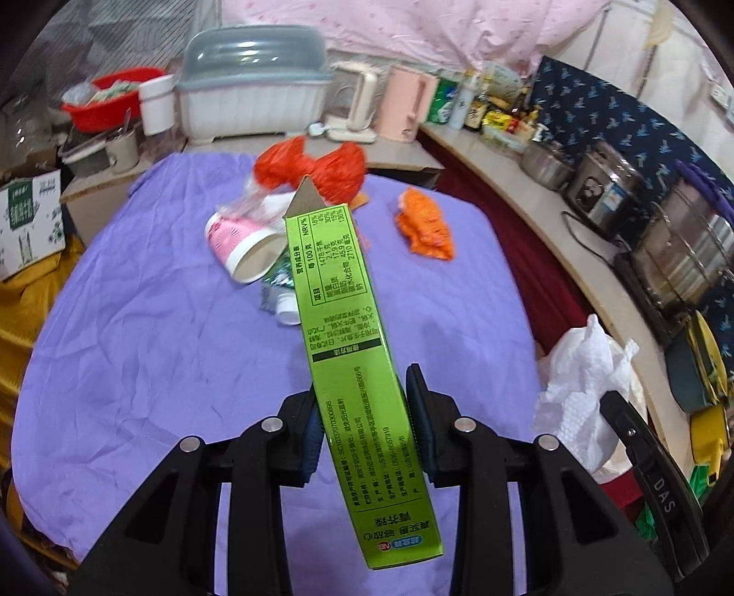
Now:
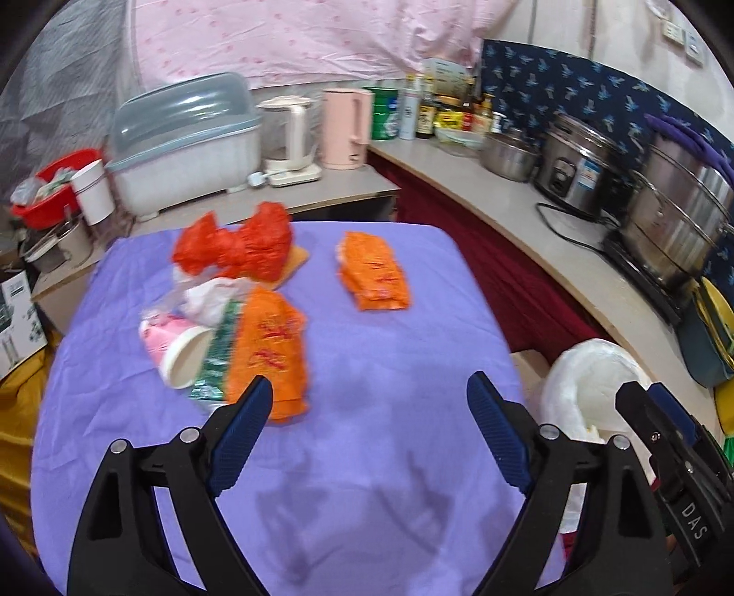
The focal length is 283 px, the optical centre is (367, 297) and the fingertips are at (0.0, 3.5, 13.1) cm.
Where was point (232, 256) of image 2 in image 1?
[312, 179]
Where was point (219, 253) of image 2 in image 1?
[301, 174]
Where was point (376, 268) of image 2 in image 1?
[429, 222]
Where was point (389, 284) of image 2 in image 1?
[440, 237]
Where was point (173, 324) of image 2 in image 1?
[247, 222]
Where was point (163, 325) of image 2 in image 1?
[237, 221]
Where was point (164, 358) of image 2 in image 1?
[233, 250]
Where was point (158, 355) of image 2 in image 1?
[226, 246]
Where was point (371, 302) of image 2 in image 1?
[423, 247]
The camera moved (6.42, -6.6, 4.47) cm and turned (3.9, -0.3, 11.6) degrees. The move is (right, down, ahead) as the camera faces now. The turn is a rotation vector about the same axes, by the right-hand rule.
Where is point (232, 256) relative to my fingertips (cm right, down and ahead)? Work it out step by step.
Same point in image 1: (312, 179)
Lens distortion: too large to triangulate
Depth ≈ 31.2 cm
Right of the camera ≈ -16.4 cm
Down from the camera ≈ -5.0 cm
Offset = (right, down, depth) - fingertips = (-16.4, -5.0, 31.2) - (0.0, 3.5, 13.1) = (-16.4, -8.5, 18.1) cm
If I closed now, would that point be between the fingertips? no
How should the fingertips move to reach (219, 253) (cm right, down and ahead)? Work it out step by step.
Same point in image 1: (301, 174)
Lens distortion: too large to triangulate
Depth ≈ 30.8 cm
Right of the camera ≈ -18.0 cm
Down from the camera ≈ -5.3 cm
Offset = (right, down, depth) - fingertips = (-18.0, -5.3, 30.8) - (0.0, 3.5, 13.1) = (-18.0, -8.8, 17.7) cm
If I closed now, would that point be between the fingertips? no
